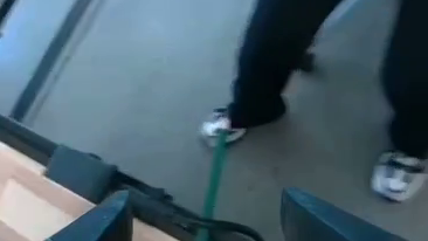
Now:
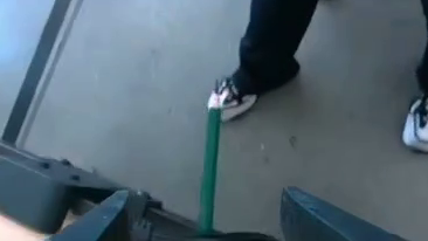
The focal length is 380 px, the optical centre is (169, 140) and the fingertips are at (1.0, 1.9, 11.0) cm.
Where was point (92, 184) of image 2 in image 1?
[125, 173]
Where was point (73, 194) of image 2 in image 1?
[115, 178]
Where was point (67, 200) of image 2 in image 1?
[111, 182]
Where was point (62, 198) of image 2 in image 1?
[108, 179]
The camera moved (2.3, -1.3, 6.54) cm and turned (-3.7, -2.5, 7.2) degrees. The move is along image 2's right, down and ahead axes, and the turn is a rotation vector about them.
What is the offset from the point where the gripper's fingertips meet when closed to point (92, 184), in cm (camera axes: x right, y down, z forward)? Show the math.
Match in image 1: (125, 173)
Lens distortion: small
With the camera's turn undone = (125, 173) rotated by (3.7, 2.5, -7.2) degrees = (145, 153)
Parallax in x = 145 - 92 = 53 px
Pixels from centre = 145 - 169 = -24 px
Depth = (focal length · move right - pixels from centre · move ahead) / parallax = (380 · 2.3 - (-24) · 6.54) / 53 = (874 - (-156.96)) / 53 = 1030.96 / 53 = 19.5 cm
Right of the camera = (x - centre x) · depth / focal length = (92 - 169) · 19.5 / 380 = -4.0 cm
Down from the camera = (y - centre y) · depth / focal length = (184 - 140) · 19.5 / 380 = 2.3 cm
From the fingertips = (right, down, depth) - fingertips = (-4.0, 2.3, 19.5) - (1.0, 1.9, 11.0) = (-5.0, 0.4, 8.5) cm
Is that point where the fingertips would close? no
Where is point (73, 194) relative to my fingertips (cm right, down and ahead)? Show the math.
Match in image 1: (115, 178)
Lens distortion: small
With the camera's turn undone = (115, 178) rotated by (3.7, 2.5, -7.2) degrees = (136, 159)
Parallax in x = 136 - 73 = 63 px
Pixels from centre = 136 - 169 = -33 px
Depth = (focal length · move right - pixels from centre · move ahead) / parallax = (380 · 2.3 - (-33) · 6.54) / 63 = (874 - (-215.82)) / 63 = 1089.82 / 63 = 17.3 cm
Right of the camera = (x - centre x) · depth / focal length = (73 - 169) · 17.3 / 380 = -4.4 cm
Down from the camera = (y - centre y) · depth / focal length = (194 - 140) · 17.3 / 380 = 2.5 cm
From the fingertips = (right, down, depth) - fingertips = (-4.4, 2.5, 17.3) - (1.0, 1.9, 11.0) = (-5.4, 0.6, 6.3) cm
Is that point where the fingertips would close? no
